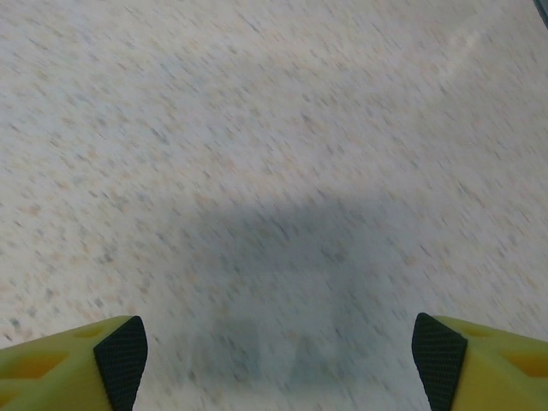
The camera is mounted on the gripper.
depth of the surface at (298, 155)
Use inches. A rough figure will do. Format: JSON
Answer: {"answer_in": 8}
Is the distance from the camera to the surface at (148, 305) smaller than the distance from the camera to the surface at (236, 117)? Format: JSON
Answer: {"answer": true}
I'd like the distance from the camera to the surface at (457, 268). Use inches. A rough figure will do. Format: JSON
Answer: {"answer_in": 7}
